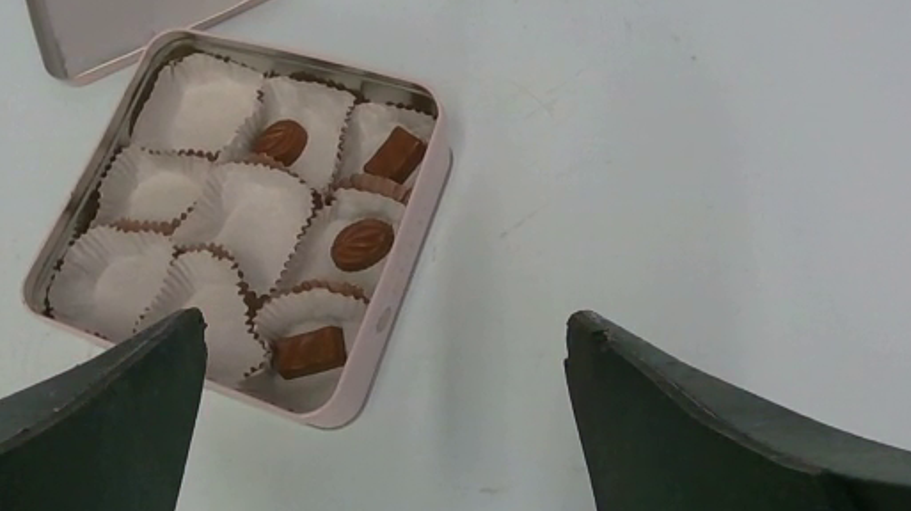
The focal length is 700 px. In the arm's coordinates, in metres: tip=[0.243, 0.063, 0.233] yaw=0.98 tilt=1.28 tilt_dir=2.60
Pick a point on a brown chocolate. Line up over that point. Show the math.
Brown chocolate: pixel (398, 157)
Spot straight below the gripper: (462, 441)
Offset right in the picture ≈ -0.025 m
Offset up in the picture ≈ 0.149 m
Picture right, in the arm's axes = (cos(yaw), sin(yaw)) = (cos(0.98), sin(0.98)) = (0.557, 0.830)
Picture up, in the arm's axes = (-sin(yaw), cos(yaw)) = (-0.830, 0.557)
Move = offset right × picture right + offset up × picture up = -0.025 × (0.557, 0.830) + 0.149 × (-0.830, 0.557) = (-0.138, 0.062) m
Goal = tip + move = (0.243, 0.063) + (-0.138, 0.062) = (0.105, 0.125) m
Length of the move = √((-0.138)² + 0.062²) = 0.151 m
Lined up to begin with (within 0.02 m)? 0.151 ≥ 0.02, so no
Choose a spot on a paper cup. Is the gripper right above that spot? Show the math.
Paper cup: pixel (114, 268)
Spot straight below the gripper: (462, 441)
Offset right in the picture ≈ -0.196 m
Offset up in the picture ≈ 0.100 m
Picture right, in the arm's axes = (cos(yaw), sin(yaw)) = (cos(0.98), sin(0.98)) = (0.557, 0.830)
Picture up, in the arm's axes = (-sin(yaw), cos(yaw)) = (-0.830, 0.557)
Move = offset right × picture right + offset up × picture up = -0.196 × (0.557, 0.830) + 0.100 × (-0.830, 0.557) = (-0.192, -0.107) m
Goal = tip + move = (0.243, 0.063) + (-0.192, -0.107) = (0.051, -0.044) m
Length of the move = √((-0.192)² + (-0.107)²) = 0.220 m
Lined up (within 0.02 m)? 0.220 ≥ 0.02, so no
